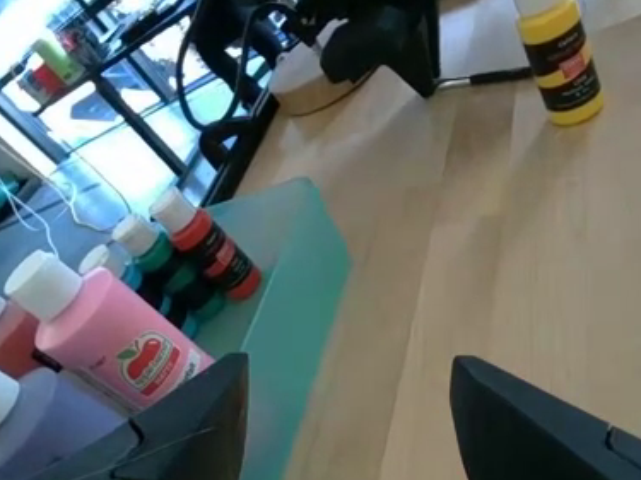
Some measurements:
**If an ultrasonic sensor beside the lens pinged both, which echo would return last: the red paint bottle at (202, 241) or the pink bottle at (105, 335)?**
the red paint bottle

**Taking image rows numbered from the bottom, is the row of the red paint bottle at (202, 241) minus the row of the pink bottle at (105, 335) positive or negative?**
positive

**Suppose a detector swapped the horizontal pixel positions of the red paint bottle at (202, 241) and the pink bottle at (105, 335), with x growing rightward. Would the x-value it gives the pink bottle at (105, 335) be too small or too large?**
too large

